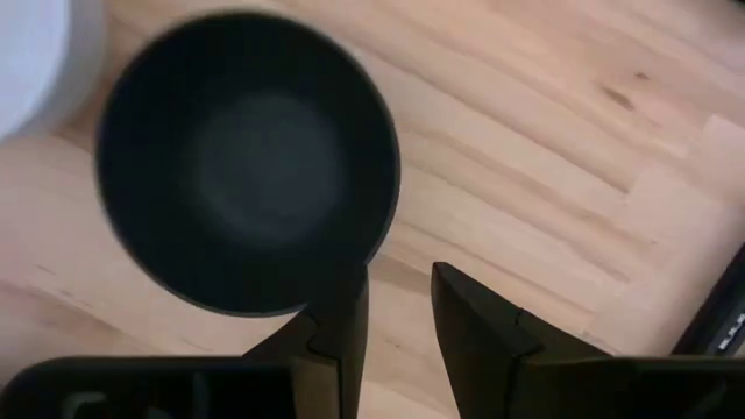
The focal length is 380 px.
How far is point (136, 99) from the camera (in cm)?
19.0
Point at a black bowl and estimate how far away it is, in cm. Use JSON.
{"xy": [249, 167], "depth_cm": 24.6}
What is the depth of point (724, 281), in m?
0.269
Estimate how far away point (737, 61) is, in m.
0.249
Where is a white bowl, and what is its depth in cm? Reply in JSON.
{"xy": [52, 29], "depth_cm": 17.6}
